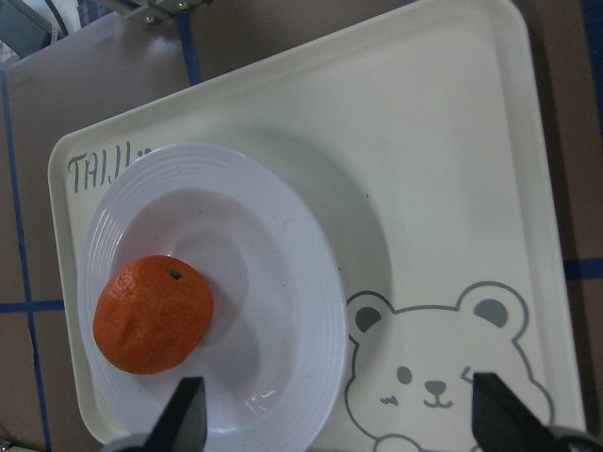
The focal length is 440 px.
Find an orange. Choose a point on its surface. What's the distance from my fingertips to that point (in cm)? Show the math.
Where the fingertips would meet: pixel (335, 383), depth ≈ 16.0 cm
Orange: pixel (154, 313), depth ≈ 26.7 cm
Ahead = object depth − fingertip depth = 26.7 − 16.0 = 10.7 cm
Right of the fingertips ≈ -10.3 cm
Down from the fingertips ≈ -0.5 cm
Distance = √(ahead² + right² + down²) = √(10.7² + (-10.3)² + (-0.5)²) = 14.9 cm
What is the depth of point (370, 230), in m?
0.259
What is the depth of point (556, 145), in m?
0.213
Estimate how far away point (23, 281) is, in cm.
43.3
